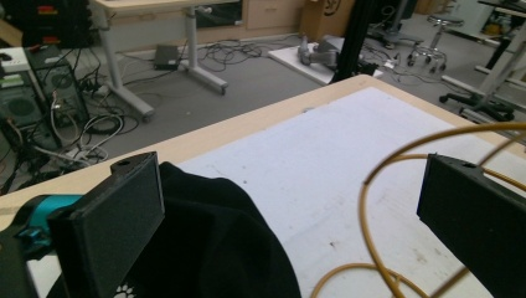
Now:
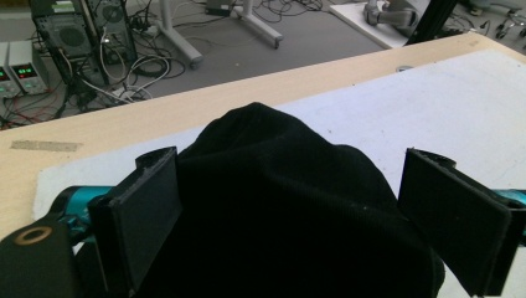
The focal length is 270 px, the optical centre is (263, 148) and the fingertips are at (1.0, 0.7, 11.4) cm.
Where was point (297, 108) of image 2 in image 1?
[220, 153]
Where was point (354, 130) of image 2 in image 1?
[261, 164]
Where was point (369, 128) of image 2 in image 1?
[273, 160]
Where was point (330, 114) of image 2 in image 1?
[245, 154]
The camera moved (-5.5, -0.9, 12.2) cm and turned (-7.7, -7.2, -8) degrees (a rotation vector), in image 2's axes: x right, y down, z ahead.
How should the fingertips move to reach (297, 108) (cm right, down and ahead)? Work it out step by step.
In image 1: (220, 153)
Lens distortion: small
With the camera's turn undone = (220, 153) rotated by (7.7, 7.2, 8) degrees = (256, 113)
Shift in x = 256 - 297 = -41 px
Pixels from centre = 256 - 263 = -7 px
Depth = (focal length · move right - pixels from centre · move ahead) / shift = (270 · (-5.5) - (-7) · 12.2) / (-41) = (-1485 - (-85.4)) / (-41) = -1399.6 / (-41) = 34.1 cm
Right of the camera = (x - centre x) · depth / focal length = (297 - 263) · 34.1 / 270 = 4.3 cm
Down from the camera = (y - centre y) · depth / focal length = (108 - 148) · 34.1 / 270 = -5.1 cm
Offset = (right, down, depth) - fingertips = (4.3, -5.1, 34.1) - (1.0, 0.7, 11.4) = (3.3, -5.8, 22.7) cm
Would the fingertips close on that exact spot? no
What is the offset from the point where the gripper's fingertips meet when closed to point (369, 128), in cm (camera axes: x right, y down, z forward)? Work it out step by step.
In image 1: (273, 160)
Lens distortion: small
With the camera's turn undone = (273, 160) rotated by (7.7, 7.2, 8) degrees = (308, 127)
Shift in x = 308 - 369 = -61 px
Pixels from centre = 308 - 263 = 45 px
Depth = (focal length · move right - pixels from centre · move ahead) / shift = (270 · (-5.5) - 45 · 12.2) / (-61) = (-1485 - 549) / (-61) = -2034 / (-61) = 33.3 cm
Right of the camera = (x - centre x) · depth / focal length = (369 - 263) · 33.3 / 270 = 13.1 cm
Down from the camera = (y - centre y) · depth / focal length = (128 - 148) · 33.3 / 270 = -2.5 cm
Offset = (right, down, depth) - fingertips = (13.1, -2.5, 33.3) - (1.0, 0.7, 11.4) = (12.1, -3.2, 21.9) cm
Would the fingertips close on that exact spot? no
